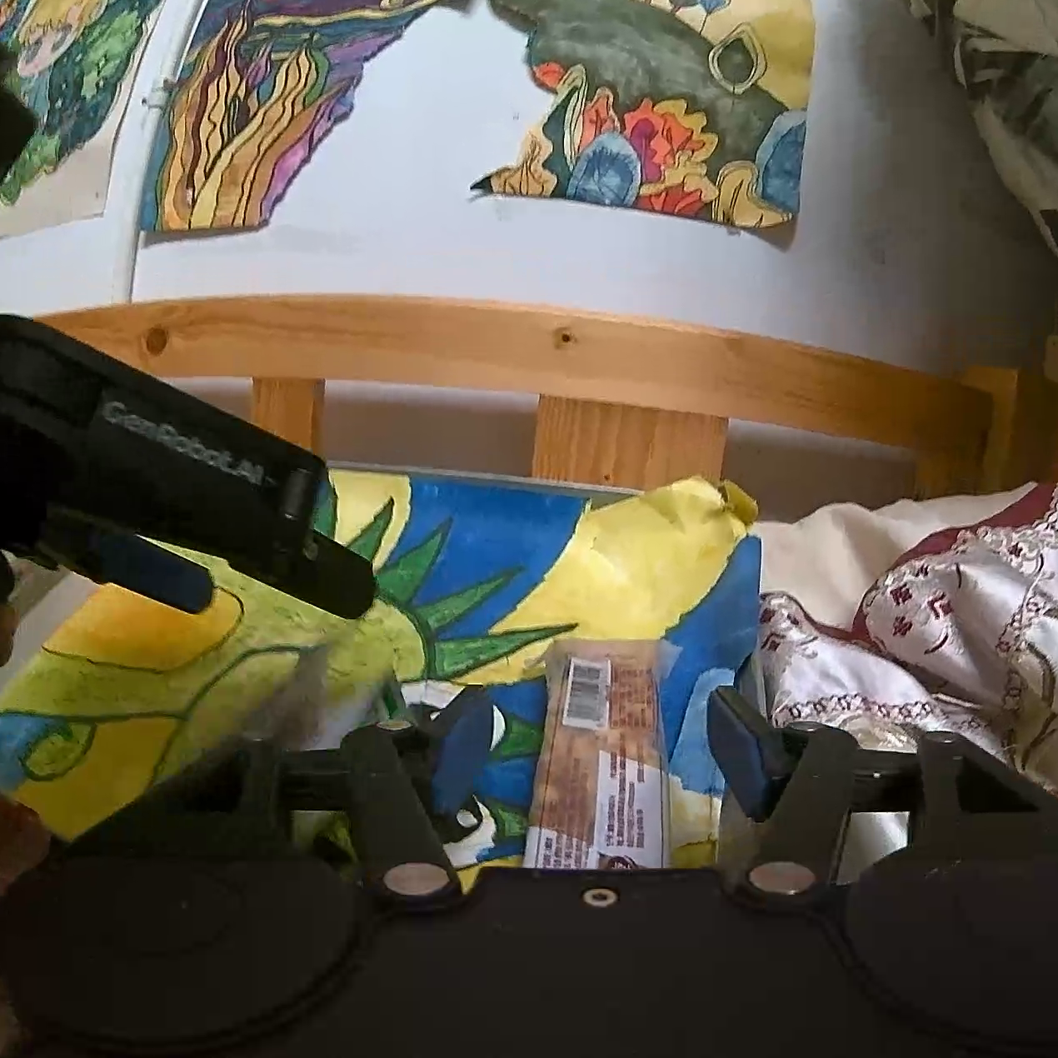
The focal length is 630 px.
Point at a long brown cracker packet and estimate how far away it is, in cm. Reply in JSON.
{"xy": [600, 789], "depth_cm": 16.8}
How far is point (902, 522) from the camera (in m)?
0.27
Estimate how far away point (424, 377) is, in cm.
35.3
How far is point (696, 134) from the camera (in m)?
0.38
